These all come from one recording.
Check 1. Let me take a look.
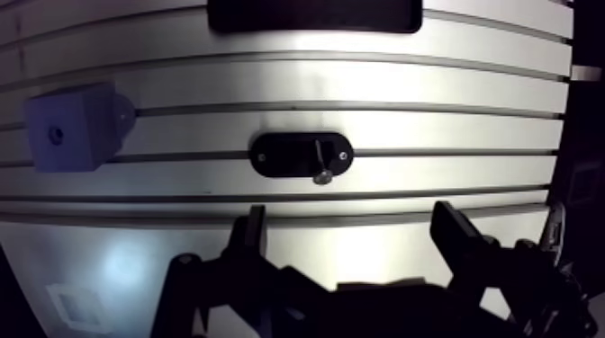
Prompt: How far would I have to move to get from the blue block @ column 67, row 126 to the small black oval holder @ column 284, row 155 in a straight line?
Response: Somewhere around 21.1 cm.

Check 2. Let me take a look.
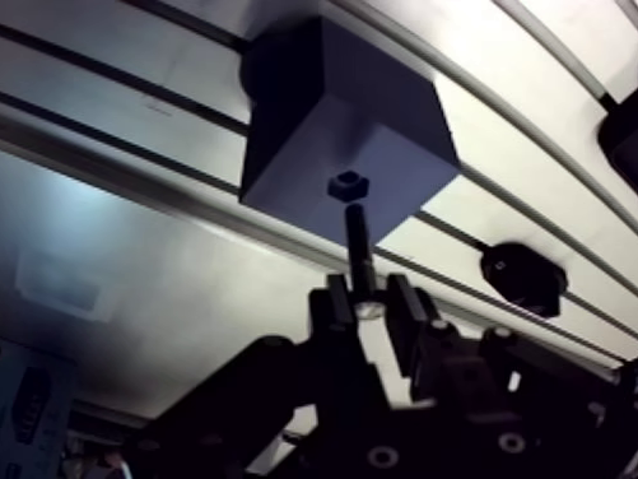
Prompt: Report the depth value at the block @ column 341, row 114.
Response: Estimated at 18.8 cm.

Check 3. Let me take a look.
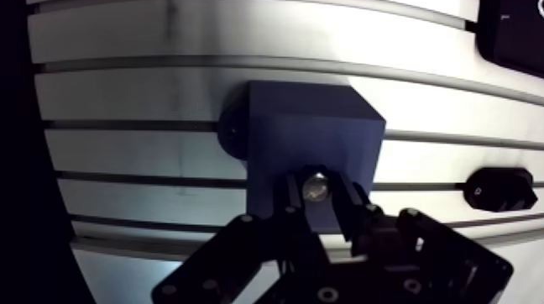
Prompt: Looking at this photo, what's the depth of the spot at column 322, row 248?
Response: 10.5 cm.

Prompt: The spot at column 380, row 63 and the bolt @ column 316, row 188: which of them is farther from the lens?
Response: The spot at column 380, row 63 lies farther out.

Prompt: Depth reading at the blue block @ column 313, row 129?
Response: The blue block @ column 313, row 129 sits about 16.6 cm away.

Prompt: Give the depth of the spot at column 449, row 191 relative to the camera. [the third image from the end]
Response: Around 38.2 cm.

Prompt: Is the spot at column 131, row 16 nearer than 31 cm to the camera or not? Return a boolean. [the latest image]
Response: True

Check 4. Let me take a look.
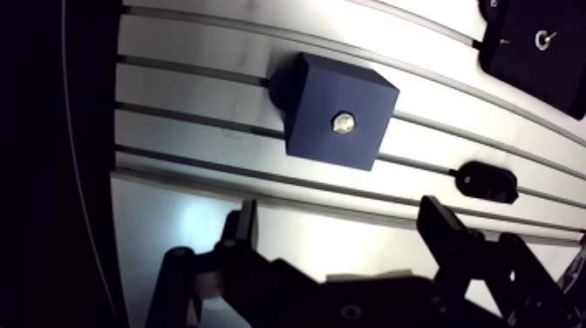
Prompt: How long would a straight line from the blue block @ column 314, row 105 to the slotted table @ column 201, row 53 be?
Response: Close to 12.4 cm.

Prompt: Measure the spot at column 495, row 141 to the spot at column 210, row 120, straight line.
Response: That's roughly 33.7 cm.

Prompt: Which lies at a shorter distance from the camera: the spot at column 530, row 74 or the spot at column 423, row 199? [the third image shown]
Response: Closer: the spot at column 530, row 74

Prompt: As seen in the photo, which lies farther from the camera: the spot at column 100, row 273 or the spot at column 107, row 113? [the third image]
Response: The farther one is the spot at column 100, row 273.

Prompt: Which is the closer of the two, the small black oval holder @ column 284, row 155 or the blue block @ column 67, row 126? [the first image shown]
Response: the blue block

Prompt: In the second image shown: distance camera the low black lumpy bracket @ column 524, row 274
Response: 36.5 cm, roughly.

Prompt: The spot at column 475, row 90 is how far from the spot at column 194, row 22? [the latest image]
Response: That's roughly 30.3 cm.

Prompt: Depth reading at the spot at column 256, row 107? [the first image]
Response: 34.0 cm.

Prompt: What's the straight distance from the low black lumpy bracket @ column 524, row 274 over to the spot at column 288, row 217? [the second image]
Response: About 22.4 cm.

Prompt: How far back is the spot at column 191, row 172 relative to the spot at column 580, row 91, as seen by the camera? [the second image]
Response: I'd say 6.1 cm.

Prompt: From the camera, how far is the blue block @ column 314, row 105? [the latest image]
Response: The blue block @ column 314, row 105 sits about 24.8 cm away.

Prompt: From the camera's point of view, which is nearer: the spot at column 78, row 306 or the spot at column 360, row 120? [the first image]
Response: The closer one is the spot at column 360, row 120.

